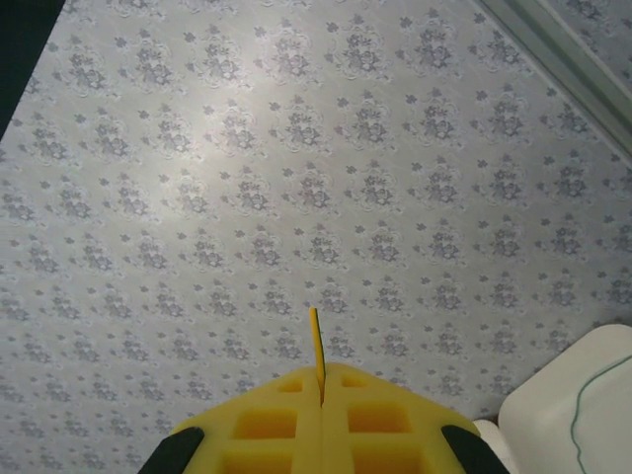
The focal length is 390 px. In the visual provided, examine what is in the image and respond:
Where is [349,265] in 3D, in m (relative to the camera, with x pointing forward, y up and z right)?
(0.573, -0.041, 0.047)

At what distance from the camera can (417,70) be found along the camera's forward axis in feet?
1.549

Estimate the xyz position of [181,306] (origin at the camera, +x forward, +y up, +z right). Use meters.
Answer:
(0.611, -0.110, -0.216)

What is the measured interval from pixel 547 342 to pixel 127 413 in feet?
2.420

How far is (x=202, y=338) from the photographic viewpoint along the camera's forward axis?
2.073 feet

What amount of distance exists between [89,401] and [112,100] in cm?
53.4

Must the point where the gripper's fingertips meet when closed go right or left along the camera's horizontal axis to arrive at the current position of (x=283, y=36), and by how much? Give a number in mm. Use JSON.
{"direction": "left", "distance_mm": 41}

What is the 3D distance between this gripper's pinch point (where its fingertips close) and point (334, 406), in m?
0.024

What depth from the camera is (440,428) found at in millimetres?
62

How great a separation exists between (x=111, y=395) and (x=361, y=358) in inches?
17.87

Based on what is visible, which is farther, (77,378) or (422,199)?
(77,378)

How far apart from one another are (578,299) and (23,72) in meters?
0.835

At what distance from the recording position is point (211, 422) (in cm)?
6.6

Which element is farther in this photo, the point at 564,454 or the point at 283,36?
the point at 564,454

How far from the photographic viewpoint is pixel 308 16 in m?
0.455

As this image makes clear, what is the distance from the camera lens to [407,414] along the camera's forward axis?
68 mm

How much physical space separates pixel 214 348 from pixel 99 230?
0.842 ft

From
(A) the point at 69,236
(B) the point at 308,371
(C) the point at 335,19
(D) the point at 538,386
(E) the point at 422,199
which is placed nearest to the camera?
(B) the point at 308,371

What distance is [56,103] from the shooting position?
1.649ft

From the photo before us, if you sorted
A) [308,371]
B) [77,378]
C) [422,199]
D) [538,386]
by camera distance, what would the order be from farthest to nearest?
[77,378] > [538,386] > [422,199] > [308,371]

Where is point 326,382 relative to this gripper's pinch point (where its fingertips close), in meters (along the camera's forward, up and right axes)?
(-0.014, 0.005, 0.001)

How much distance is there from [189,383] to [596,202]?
69.4 cm

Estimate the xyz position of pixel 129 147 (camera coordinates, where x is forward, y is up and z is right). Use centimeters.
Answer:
(52.0, 12.2, -25.5)

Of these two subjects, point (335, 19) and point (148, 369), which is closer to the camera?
point (335, 19)

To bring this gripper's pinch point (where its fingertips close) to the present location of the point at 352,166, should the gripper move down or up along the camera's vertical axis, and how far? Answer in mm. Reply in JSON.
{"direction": "up", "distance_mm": 131}

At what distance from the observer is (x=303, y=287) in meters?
0.590

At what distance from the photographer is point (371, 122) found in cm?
49.7
